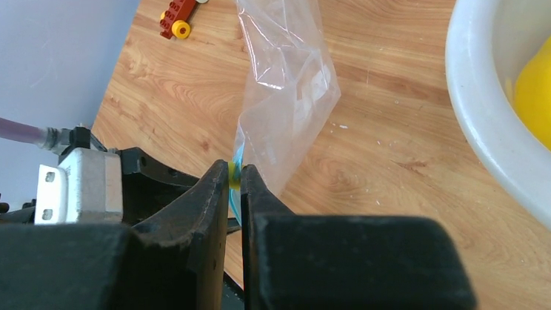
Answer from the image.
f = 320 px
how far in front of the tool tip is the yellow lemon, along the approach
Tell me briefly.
About 4.6cm.
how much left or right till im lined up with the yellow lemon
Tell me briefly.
Probably 16.4cm right.
